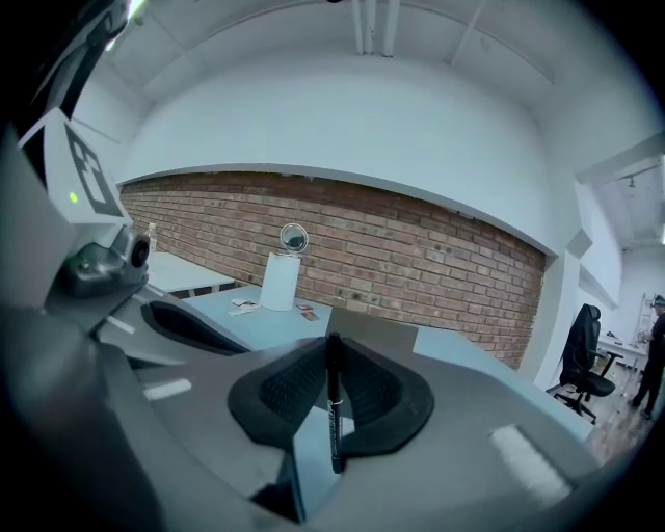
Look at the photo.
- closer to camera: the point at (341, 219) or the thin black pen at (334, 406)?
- The thin black pen at (334, 406).
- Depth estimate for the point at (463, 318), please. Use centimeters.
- 72.2 centimeters.
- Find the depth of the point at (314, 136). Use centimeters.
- 67.4 centimeters.
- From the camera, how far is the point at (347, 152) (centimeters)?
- 66.1 centimeters.
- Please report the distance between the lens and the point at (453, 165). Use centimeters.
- 62.2 centimeters.
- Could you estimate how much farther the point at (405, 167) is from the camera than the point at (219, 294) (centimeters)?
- 9.6 centimeters.
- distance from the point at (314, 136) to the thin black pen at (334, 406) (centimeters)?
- 96.5 centimeters.
